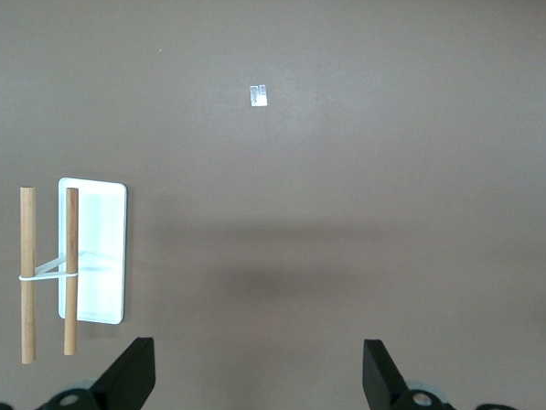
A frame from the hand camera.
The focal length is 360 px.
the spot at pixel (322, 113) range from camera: 21 in.
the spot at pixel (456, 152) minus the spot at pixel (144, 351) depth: 16 in.
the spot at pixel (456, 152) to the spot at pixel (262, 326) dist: 17 in.
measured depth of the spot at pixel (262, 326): 23 in.
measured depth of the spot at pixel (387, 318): 23 in.
